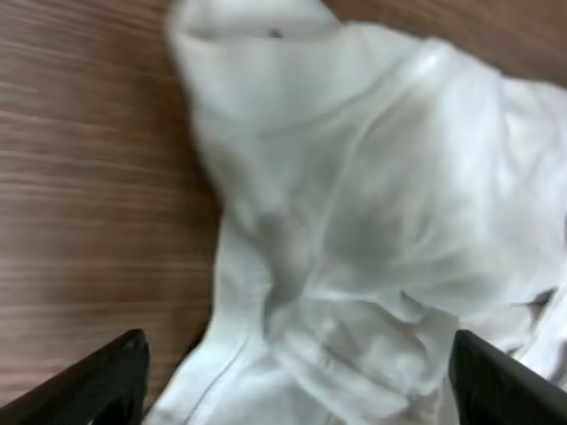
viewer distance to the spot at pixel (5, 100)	3.3 inches
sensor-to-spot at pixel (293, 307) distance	4.5 inches
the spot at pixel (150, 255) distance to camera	4.3 inches
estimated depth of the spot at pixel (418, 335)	4.9 inches
